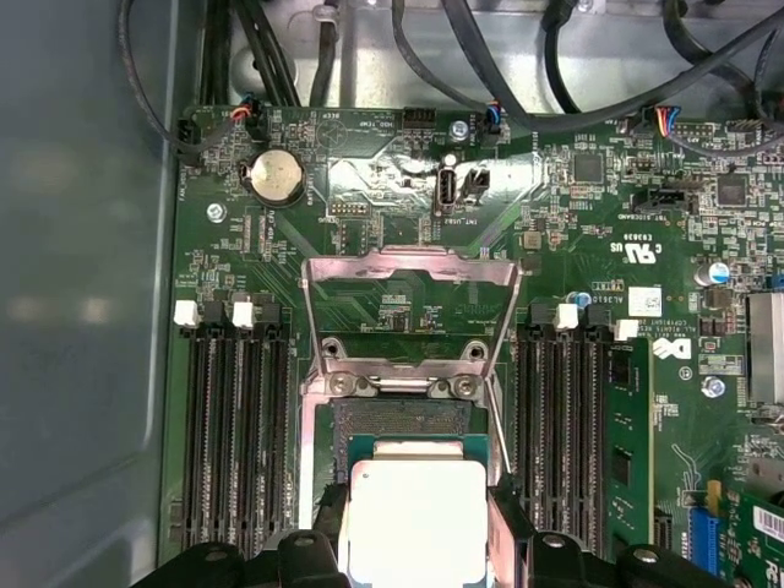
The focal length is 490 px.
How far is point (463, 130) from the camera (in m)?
0.192
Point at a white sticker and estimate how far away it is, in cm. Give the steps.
Location: (643, 299)
Endpoints: (629, 301), (660, 301)
Apparent size = 660 - 629 = 31 px
Real size ≈ 1.3 cm
Depth = focal length · real size / apparent size = 490 · 1.3 / 31 = 20.5 cm
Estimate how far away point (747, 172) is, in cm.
19.3
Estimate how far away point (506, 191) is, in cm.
19.2
